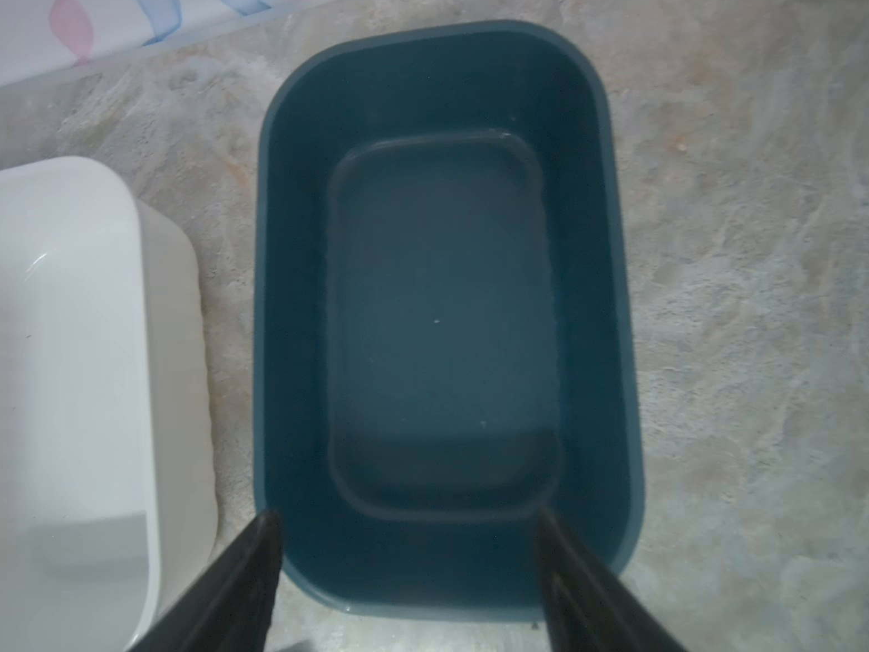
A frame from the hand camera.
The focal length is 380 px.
1. Moving the white tub seen at <58, 500> toward the dark teal tub seen at <444, 383>: is that a move to the left or to the right in this view?
right
2. If the robot picked up the dark teal tub seen at <444, 383>, which way would it have to carry it in the image to reach the white tub seen at <58, 500>, down or up?
down
3. Would a 5 cm advance of the gripper push its fingertips past the spot where they're even with the dark teal tub seen at <444, 383>? Return a boolean.
false
